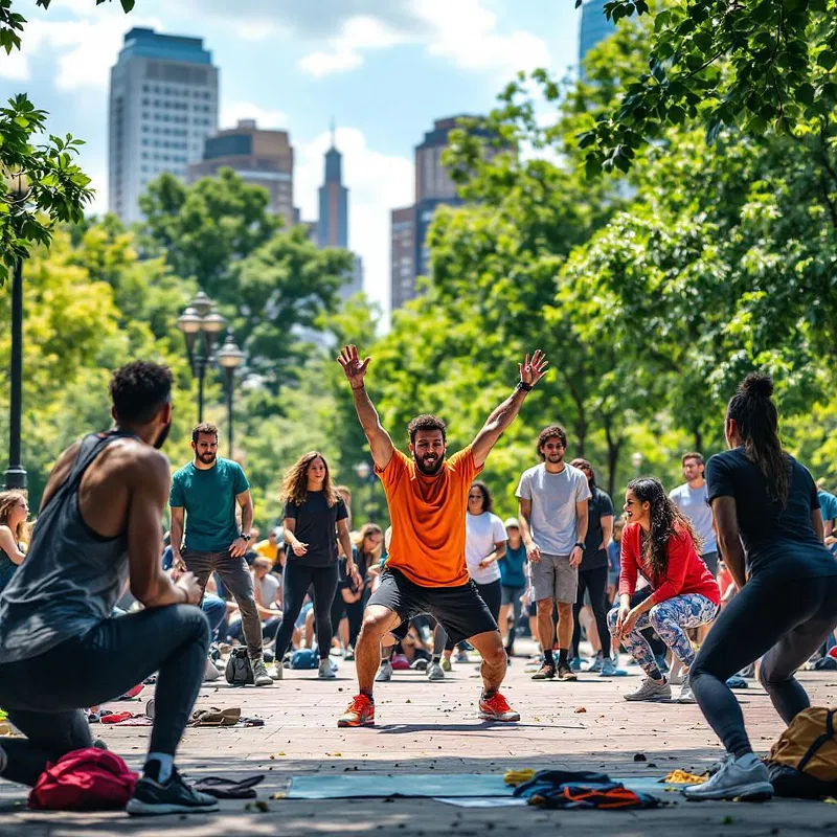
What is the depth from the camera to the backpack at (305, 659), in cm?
1618.8
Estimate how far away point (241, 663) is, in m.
13.78
